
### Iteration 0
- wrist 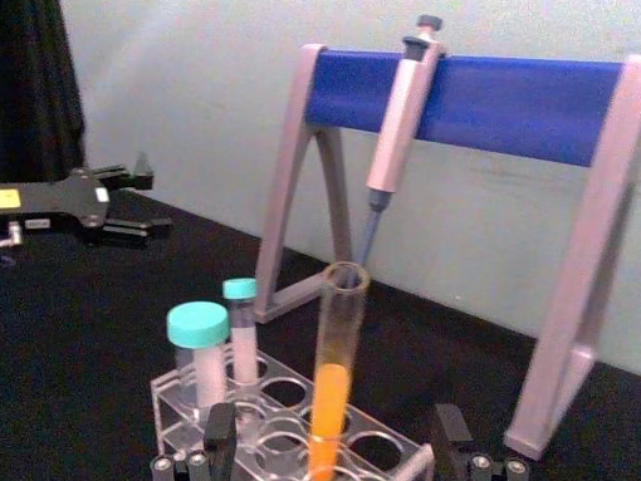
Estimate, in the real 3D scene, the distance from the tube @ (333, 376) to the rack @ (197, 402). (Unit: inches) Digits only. 3.7
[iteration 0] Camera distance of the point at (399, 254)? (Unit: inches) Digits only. 23.7

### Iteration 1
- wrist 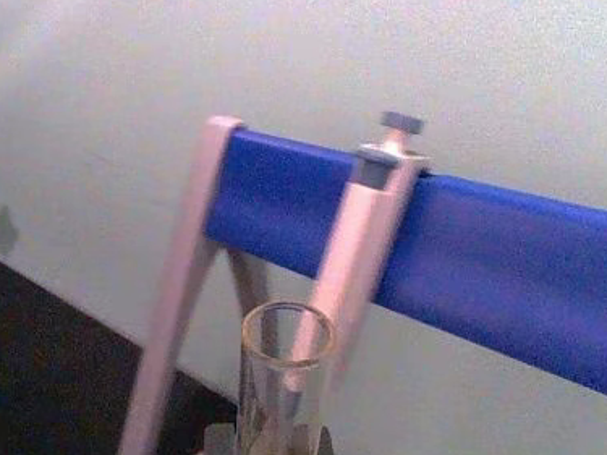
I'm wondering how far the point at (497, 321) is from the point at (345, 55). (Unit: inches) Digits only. 9.3
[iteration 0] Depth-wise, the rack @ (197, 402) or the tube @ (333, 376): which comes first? tube
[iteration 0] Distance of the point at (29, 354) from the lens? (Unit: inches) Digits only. 17.6

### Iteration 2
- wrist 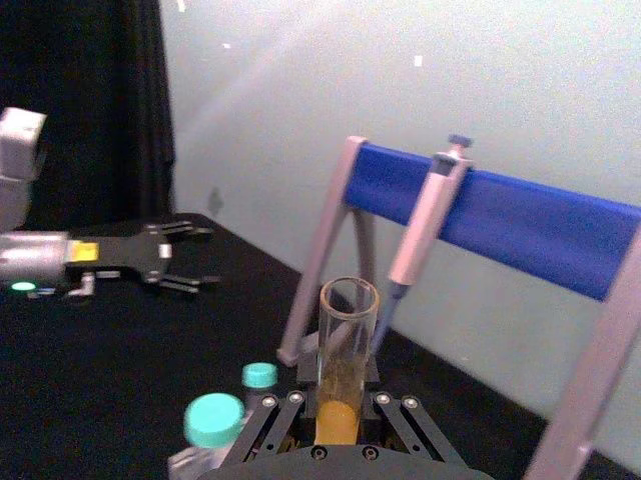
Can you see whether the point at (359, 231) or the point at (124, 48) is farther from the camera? point at (124, 48)
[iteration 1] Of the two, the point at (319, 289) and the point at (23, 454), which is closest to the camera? point at (319, 289)
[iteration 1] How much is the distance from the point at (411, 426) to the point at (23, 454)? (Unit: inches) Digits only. 11.6
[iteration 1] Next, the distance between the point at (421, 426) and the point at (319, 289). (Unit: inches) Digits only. 8.5
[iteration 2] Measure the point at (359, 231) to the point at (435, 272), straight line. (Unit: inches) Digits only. 4.5
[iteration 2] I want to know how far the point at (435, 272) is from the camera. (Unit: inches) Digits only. 20.1
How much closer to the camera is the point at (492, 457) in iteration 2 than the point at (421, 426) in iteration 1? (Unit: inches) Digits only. 3.2
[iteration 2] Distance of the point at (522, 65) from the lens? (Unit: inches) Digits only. 15.4
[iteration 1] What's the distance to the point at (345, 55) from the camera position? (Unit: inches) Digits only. 17.6
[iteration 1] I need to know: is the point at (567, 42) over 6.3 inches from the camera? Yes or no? yes
